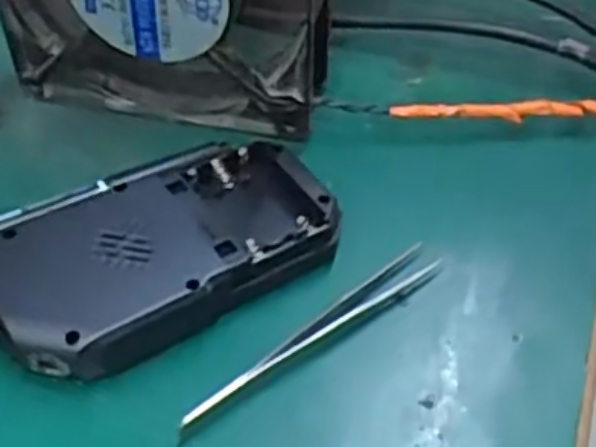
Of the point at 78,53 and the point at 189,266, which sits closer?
the point at 189,266

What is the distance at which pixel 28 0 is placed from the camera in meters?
0.340

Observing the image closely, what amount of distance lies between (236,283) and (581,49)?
0.603 ft

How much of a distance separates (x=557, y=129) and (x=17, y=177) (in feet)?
0.693

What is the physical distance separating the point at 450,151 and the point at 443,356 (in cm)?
10.2

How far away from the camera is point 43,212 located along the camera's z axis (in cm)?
30.3

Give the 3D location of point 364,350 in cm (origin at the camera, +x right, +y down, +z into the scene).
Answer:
(2.1, 4.0, 27.7)

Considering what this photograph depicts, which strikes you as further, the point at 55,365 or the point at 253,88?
the point at 253,88

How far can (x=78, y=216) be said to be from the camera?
0.295 metres

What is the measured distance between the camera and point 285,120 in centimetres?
34.5

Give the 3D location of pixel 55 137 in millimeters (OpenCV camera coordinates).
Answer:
(-96, -34, 353)

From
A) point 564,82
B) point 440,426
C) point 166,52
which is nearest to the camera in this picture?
point 440,426

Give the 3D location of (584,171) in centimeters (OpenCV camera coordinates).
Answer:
(12.0, -2.2, 36.4)

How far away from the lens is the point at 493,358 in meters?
0.282

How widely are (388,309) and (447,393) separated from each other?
3.5 centimetres

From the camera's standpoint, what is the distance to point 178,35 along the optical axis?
1.063 ft

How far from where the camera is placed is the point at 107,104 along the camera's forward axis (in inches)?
14.20

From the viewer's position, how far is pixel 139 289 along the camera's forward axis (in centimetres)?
27.1

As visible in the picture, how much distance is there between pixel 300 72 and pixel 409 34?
3.18 inches

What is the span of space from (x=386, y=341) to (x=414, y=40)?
0.161m

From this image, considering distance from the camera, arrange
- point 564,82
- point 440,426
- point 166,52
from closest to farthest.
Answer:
1. point 440,426
2. point 166,52
3. point 564,82

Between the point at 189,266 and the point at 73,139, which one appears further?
the point at 73,139

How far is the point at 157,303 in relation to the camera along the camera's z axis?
26.9 centimetres
